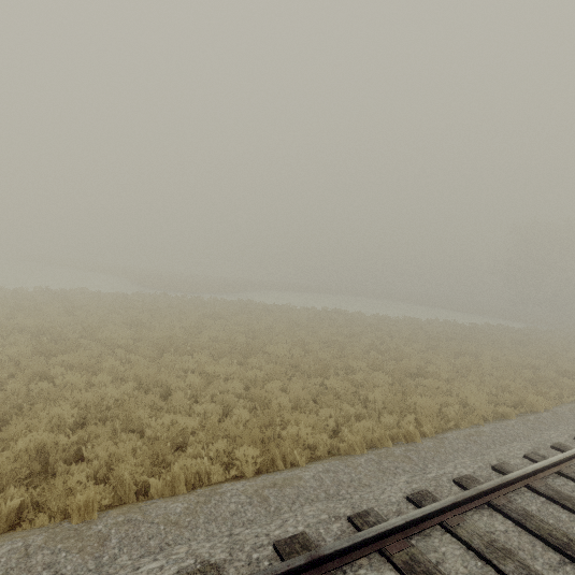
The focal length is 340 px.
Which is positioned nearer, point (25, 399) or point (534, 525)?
point (534, 525)

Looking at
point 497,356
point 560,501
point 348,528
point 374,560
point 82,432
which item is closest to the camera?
point 374,560

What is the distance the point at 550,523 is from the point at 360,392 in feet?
18.7

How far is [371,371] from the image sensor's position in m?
12.4

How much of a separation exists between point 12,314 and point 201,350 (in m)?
8.74

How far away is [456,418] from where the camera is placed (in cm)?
901

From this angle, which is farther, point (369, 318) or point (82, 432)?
point (369, 318)

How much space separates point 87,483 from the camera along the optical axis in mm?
5127

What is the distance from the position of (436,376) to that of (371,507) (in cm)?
859

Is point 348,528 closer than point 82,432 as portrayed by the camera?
Yes

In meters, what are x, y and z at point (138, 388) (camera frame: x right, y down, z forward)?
(-3.96, 2.69, 9.09)

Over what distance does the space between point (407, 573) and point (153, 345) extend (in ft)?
35.1

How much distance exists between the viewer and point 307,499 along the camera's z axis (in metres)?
4.94

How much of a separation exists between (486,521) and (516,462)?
228 cm

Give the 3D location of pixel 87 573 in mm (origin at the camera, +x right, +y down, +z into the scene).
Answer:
(-2007, 2874, 3453)

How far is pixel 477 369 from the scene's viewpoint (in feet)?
47.2

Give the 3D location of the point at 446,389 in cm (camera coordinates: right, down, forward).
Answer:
(533, 344, 1160)

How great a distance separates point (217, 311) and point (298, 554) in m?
17.8

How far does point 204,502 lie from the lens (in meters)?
4.64

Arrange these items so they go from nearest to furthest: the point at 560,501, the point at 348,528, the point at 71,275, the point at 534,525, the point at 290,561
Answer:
the point at 290,561 → the point at 348,528 → the point at 534,525 → the point at 560,501 → the point at 71,275

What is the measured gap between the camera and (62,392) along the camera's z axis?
754 cm

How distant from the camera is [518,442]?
24.5 feet

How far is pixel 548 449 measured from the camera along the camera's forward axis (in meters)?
7.05
